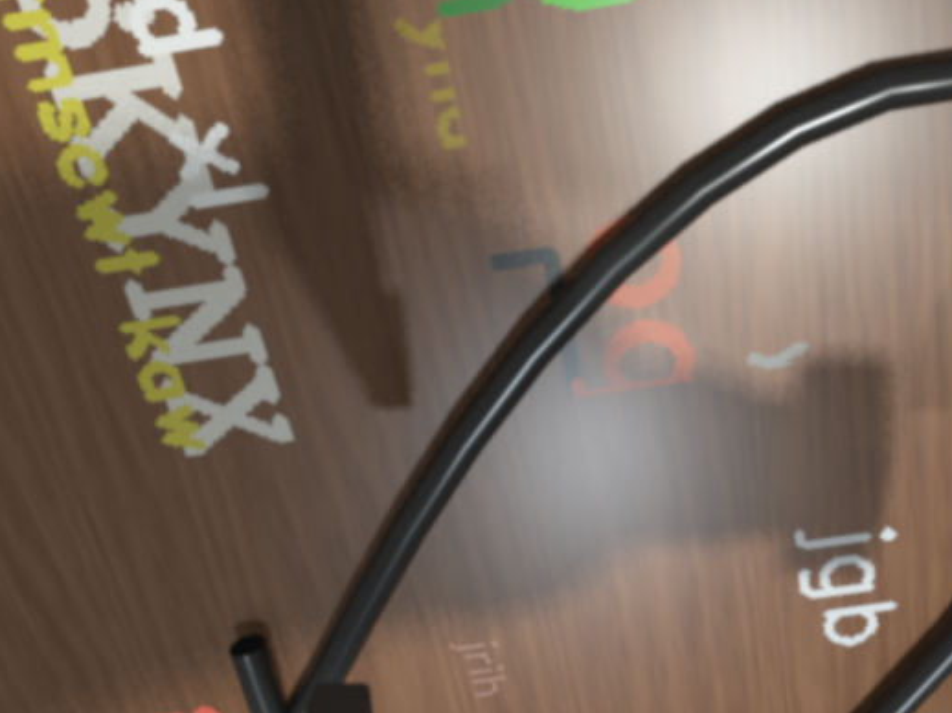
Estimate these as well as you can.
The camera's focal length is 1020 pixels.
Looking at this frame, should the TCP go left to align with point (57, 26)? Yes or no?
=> Yes.
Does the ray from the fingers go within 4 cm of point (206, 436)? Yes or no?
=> No.
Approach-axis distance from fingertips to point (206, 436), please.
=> Roughly 4.6 cm ahead of the tips.
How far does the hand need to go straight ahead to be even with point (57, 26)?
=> 4.6 cm.
